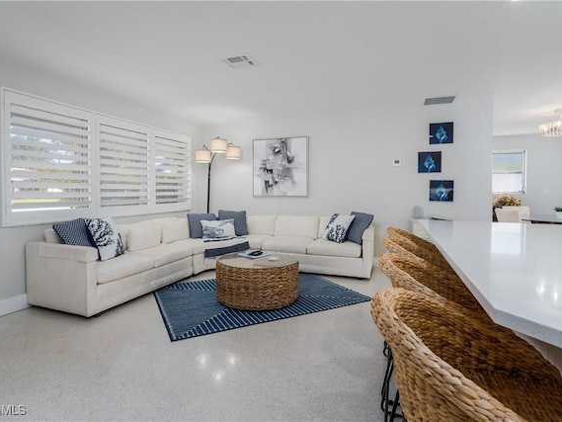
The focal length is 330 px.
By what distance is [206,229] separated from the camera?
196 inches

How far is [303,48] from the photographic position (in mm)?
2990

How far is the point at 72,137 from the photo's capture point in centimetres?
382

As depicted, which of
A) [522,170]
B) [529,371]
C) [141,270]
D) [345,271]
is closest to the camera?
[529,371]

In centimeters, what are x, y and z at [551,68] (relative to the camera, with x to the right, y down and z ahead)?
(285, -150, 350)

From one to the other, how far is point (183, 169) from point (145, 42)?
3116mm

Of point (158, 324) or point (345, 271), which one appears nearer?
point (158, 324)

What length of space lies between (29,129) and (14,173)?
1.62ft

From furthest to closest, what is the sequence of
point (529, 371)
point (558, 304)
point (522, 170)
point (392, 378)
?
point (522, 170), point (392, 378), point (529, 371), point (558, 304)

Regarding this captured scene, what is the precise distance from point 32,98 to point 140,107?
158 cm

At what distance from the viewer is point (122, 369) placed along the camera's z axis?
2.17 m

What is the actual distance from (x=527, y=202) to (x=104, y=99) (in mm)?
8437

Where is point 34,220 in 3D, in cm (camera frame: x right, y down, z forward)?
(-263, 11, 341)

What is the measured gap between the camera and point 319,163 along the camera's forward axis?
5.55m

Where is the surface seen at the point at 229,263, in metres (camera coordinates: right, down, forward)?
(-0.54, 0.55, 3.43)

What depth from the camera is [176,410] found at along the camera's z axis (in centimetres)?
178

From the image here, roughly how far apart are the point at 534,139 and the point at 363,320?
6.79 meters

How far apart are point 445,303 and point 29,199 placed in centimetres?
397

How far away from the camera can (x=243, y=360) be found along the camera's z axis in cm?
230

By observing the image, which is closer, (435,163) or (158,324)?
(158,324)

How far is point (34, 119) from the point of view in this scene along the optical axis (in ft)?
11.2

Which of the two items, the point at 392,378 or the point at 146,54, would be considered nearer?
the point at 392,378

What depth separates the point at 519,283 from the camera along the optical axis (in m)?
0.85
